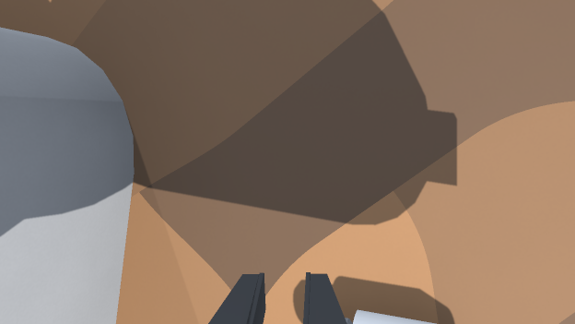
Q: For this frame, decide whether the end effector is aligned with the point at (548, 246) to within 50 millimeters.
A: no
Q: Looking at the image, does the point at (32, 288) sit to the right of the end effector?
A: no
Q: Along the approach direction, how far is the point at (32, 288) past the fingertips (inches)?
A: In the gripper's forward direction, the gap from the tips to the point at (32, 288) measures 0.7 inches.
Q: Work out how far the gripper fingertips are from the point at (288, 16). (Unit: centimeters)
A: The separation between the fingertips and the point at (288, 16) measures 7.7 centimeters.
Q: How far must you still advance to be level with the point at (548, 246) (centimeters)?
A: The gripper's remaining advance to be level with the point at (548, 246) is 2.1 centimeters.
